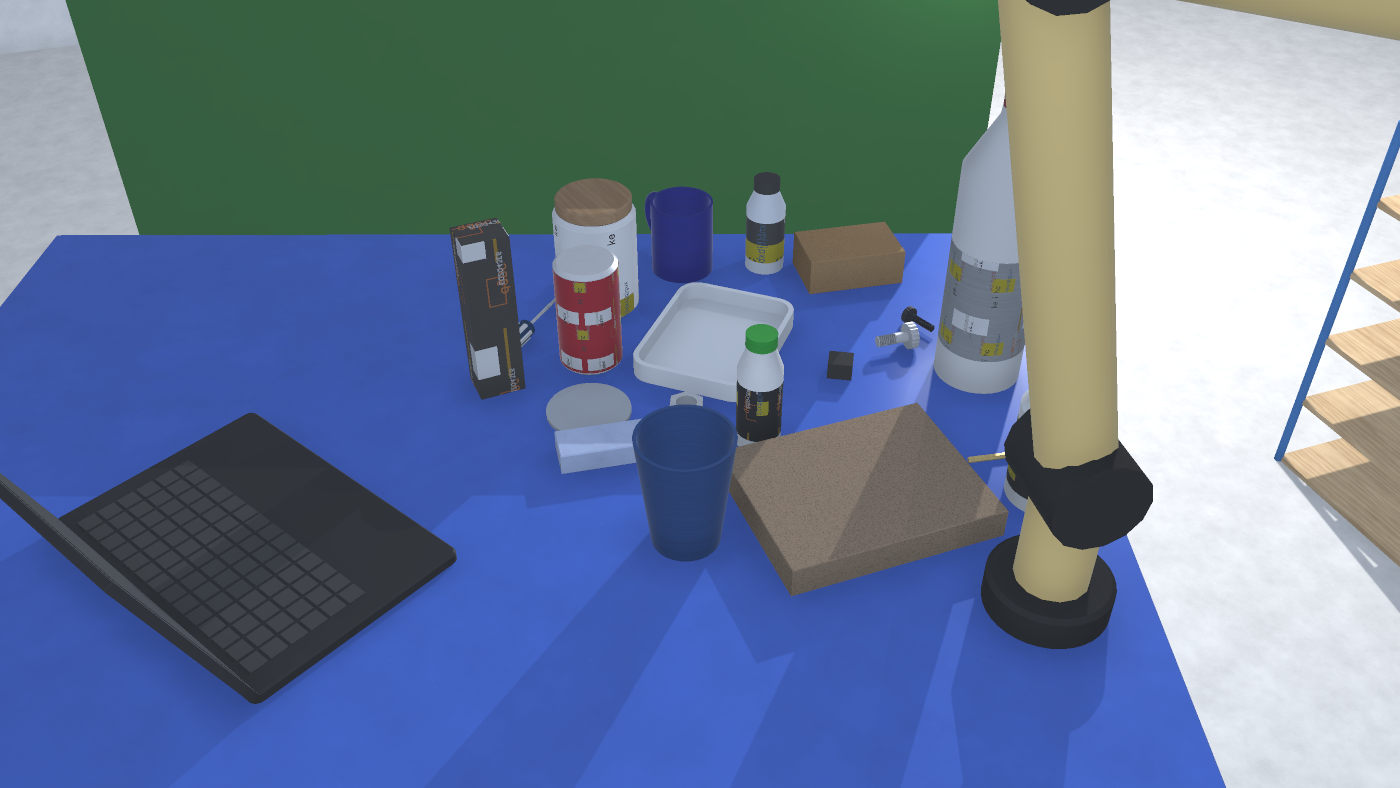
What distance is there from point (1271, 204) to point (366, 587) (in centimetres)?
288.0

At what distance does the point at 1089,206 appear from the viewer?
765mm

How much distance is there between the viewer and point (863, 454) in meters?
1.147

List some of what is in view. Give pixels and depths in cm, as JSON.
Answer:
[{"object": "cup", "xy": [685, 493], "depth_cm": 101.9}, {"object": "bolt", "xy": [903, 337], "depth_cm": 132.0}]

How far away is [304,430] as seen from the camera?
4.014 feet

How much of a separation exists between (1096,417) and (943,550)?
25.0cm

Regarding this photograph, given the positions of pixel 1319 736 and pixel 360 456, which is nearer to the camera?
pixel 360 456

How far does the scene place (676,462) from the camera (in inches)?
43.16

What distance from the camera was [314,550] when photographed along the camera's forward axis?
1075 millimetres

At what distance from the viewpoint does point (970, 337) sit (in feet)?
4.049

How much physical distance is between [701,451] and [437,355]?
37.7 centimetres

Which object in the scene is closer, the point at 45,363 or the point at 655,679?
the point at 655,679

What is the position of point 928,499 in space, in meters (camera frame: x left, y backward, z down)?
(-0.202, -1.099, 0.093)

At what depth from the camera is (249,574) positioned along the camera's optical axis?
3.448 ft

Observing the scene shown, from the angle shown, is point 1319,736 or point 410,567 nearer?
point 410,567

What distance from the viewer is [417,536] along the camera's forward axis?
108.9 centimetres

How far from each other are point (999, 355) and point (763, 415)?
0.258 meters

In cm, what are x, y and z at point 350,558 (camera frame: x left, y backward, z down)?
(30.0, -106.7, 14.1)
